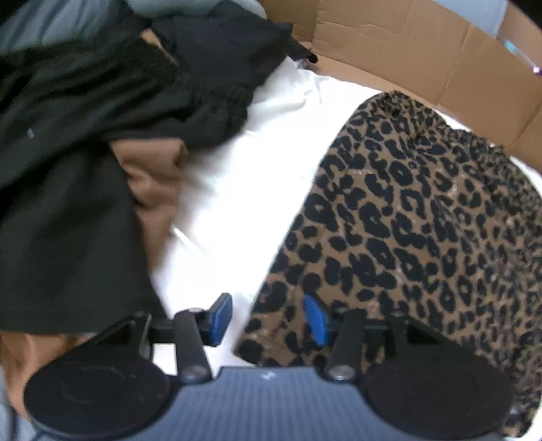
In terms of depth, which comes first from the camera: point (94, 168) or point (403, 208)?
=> point (94, 168)
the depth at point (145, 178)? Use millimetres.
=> 158
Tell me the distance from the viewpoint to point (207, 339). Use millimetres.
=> 96
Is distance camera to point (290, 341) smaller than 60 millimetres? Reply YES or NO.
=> NO
